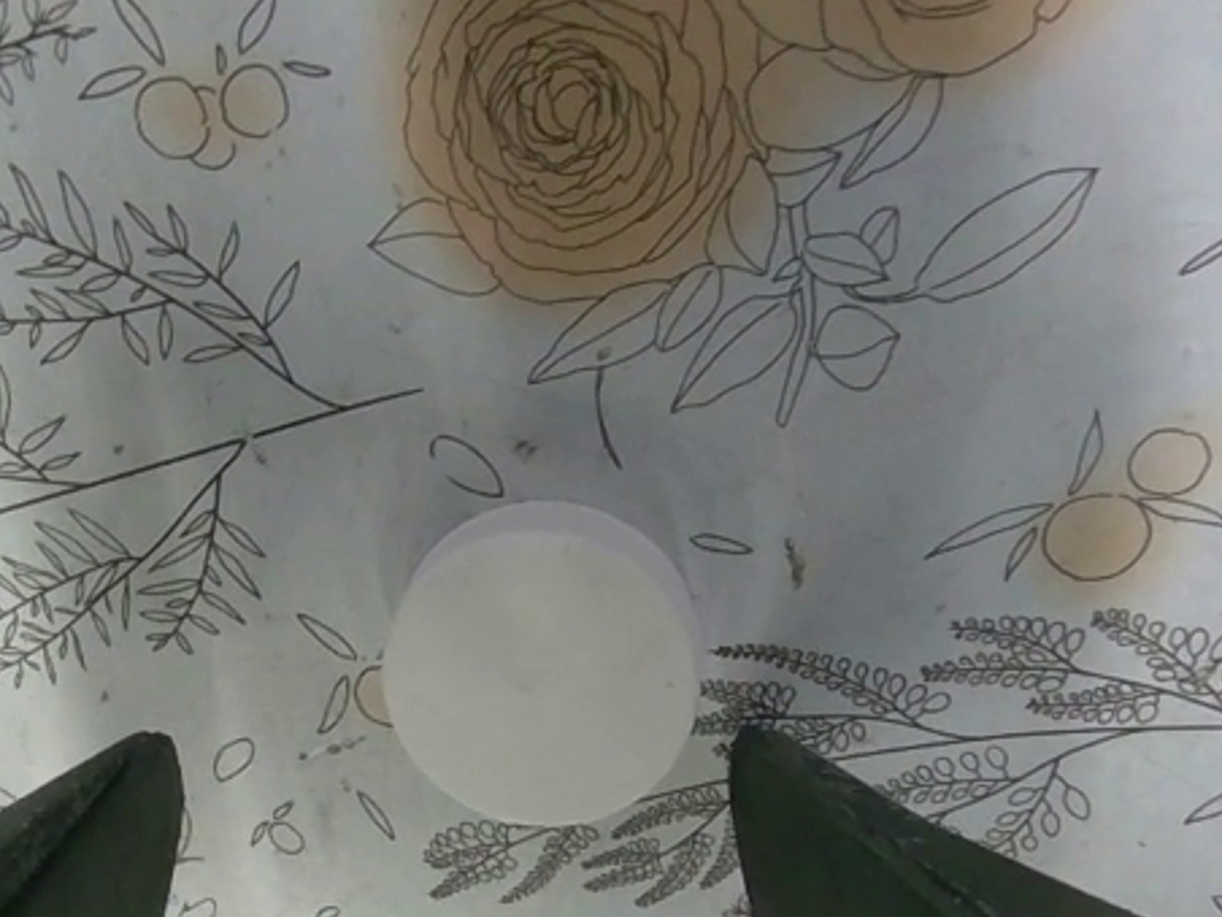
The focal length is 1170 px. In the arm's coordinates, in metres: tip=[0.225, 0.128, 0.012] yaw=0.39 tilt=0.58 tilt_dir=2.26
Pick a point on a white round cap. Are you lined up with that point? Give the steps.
White round cap: pixel (547, 637)
Going straight down, the gripper lands at: (454, 759)
Error right in the image ≈ 0.011 m
Error up in the image ≈ 0.017 m
Image right, in the arm's axes = (cos(yaw), sin(yaw)) = (cos(0.39), sin(0.39)) = (0.925, 0.380)
Image up, in the arm's axes = (-sin(yaw), cos(yaw)) = (-0.380, 0.925)
Move = error right × image right + error up × image up = 0.011 × (0.925, 0.380) + 0.017 × (-0.380, 0.925) = (0.004, 0.020) m
New position = tip + move = (0.225, 0.128) + (0.004, 0.020) = (0.229, 0.148) m
Length of the move = √(0.004² + 0.020²) = 0.02040 m
Lined up (within 0.02 m)? 0.02040 ≥ 0.02, so no
